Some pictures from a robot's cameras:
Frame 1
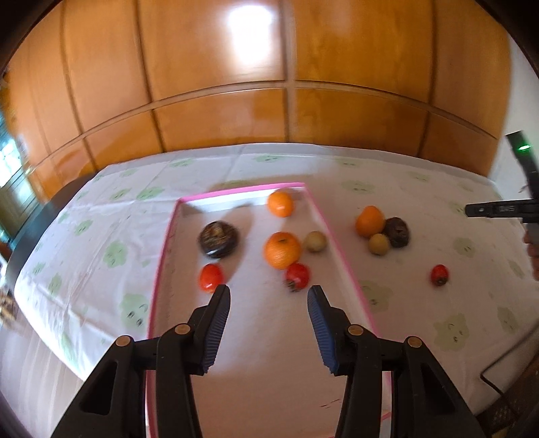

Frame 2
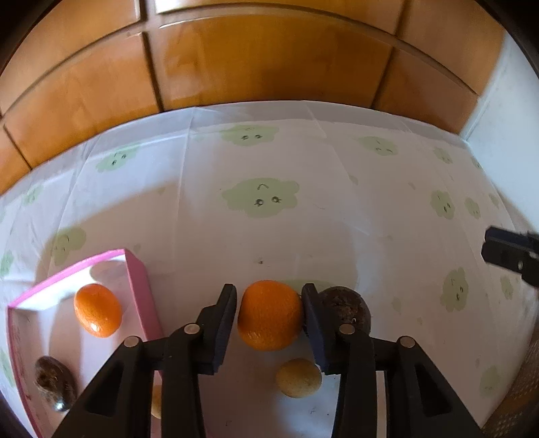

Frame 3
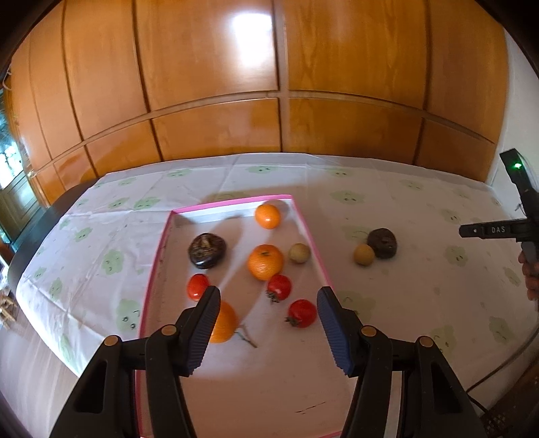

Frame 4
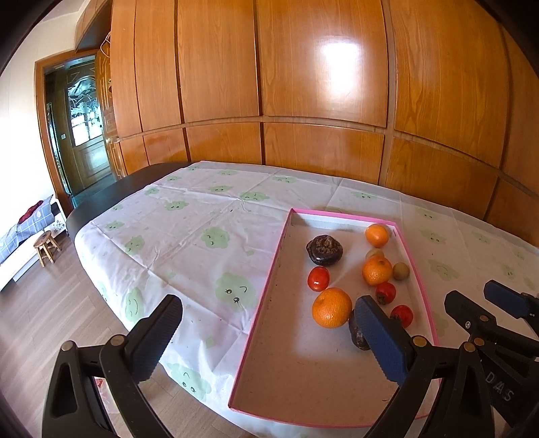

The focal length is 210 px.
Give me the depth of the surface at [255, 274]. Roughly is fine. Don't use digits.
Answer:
Twenty-six centimetres
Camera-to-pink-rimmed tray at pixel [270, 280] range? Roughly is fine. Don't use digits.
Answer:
Twenty-two centimetres
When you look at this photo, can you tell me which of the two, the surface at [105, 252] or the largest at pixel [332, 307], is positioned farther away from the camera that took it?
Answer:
The surface at [105, 252]
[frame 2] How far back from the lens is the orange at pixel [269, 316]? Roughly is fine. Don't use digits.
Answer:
Ten centimetres
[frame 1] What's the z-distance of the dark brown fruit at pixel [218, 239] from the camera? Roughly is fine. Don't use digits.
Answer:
Twenty-two centimetres
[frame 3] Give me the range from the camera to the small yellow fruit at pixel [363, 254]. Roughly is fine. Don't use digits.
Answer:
Twenty-three centimetres
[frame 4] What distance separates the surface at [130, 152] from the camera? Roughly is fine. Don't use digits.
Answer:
One hundred two centimetres
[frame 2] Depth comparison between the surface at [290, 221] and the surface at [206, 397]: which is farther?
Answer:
The surface at [290, 221]
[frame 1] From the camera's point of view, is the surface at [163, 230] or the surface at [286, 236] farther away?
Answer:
The surface at [163, 230]
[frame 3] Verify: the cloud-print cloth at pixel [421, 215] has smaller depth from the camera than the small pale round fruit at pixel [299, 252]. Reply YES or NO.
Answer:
NO
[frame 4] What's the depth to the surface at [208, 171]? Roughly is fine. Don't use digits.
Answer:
Sixty-three centimetres
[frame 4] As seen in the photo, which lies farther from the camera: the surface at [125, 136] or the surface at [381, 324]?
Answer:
The surface at [125, 136]
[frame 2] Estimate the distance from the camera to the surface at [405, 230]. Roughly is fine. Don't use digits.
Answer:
Seventeen centimetres
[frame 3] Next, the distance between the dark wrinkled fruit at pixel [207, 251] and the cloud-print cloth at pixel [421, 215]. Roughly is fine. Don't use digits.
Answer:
Thirty-seven centimetres
